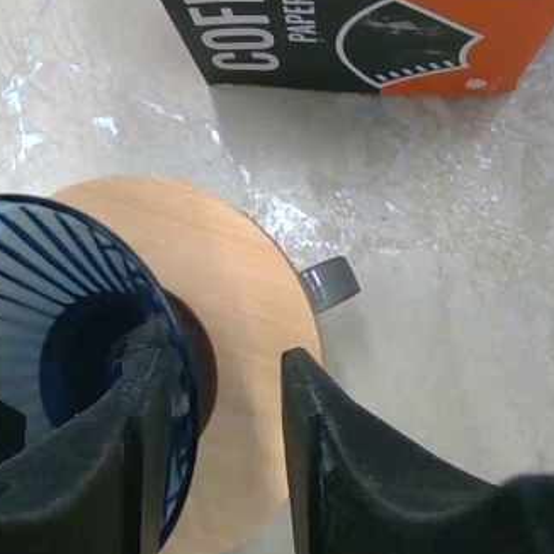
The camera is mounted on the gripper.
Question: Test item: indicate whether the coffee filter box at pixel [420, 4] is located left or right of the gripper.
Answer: right

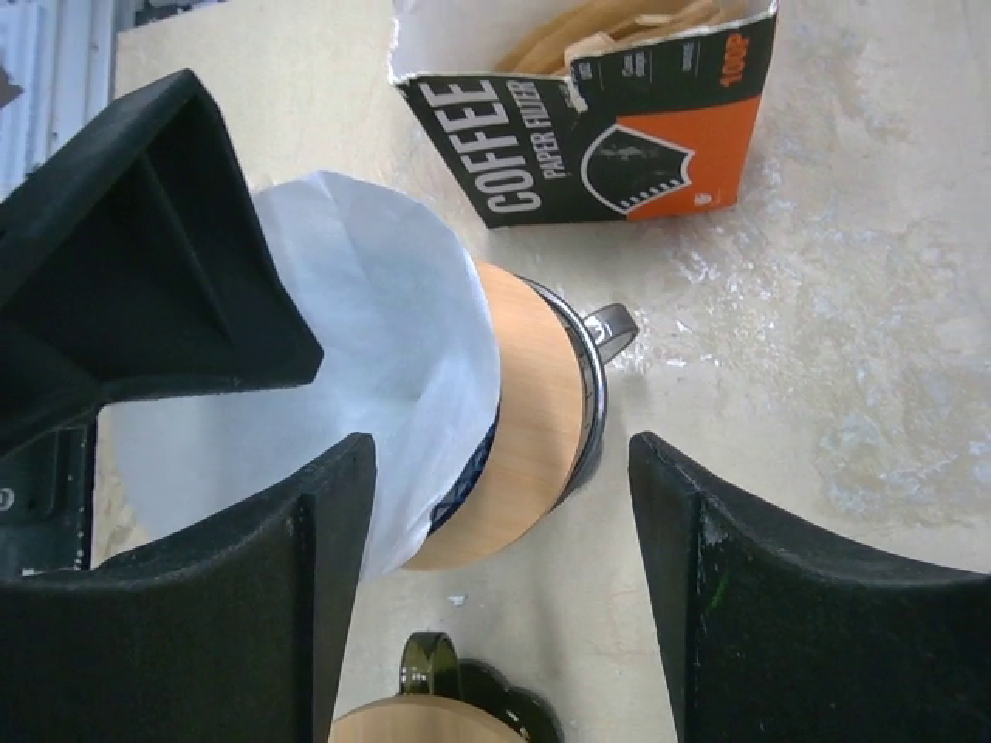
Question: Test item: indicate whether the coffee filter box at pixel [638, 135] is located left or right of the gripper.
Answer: right

